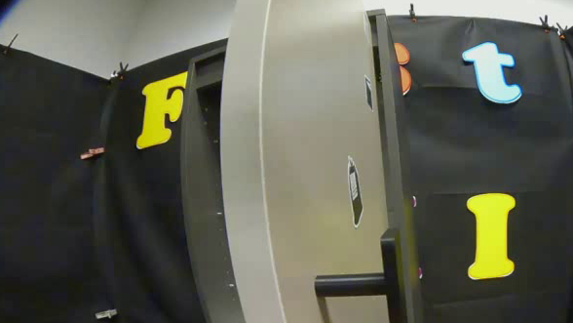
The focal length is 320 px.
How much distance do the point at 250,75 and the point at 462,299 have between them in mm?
1013

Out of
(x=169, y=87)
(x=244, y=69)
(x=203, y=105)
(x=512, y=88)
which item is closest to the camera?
(x=244, y=69)

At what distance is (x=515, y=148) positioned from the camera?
0.798 m

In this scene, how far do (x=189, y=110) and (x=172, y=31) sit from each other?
1.009 metres

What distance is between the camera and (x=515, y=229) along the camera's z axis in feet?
2.514

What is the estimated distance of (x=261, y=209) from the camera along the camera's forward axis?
10.4cm

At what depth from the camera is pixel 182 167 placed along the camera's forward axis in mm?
561

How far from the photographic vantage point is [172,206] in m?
1.005

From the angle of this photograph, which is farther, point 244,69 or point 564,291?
point 564,291

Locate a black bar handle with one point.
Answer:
(391, 285)

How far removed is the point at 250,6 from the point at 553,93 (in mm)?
1113

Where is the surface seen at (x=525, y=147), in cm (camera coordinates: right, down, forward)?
(72.0, -8.2, 78.9)

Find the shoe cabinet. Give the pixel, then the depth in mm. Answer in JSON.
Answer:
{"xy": [203, 207], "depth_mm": 587}

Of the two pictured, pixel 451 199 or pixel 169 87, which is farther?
pixel 169 87

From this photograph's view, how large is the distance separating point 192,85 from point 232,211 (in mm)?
549

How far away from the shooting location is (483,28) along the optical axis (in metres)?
0.889

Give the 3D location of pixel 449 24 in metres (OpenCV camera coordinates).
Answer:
(0.498, -0.578, 0.923)

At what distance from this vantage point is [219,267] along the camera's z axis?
0.586 m

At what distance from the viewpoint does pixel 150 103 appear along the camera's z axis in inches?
44.01
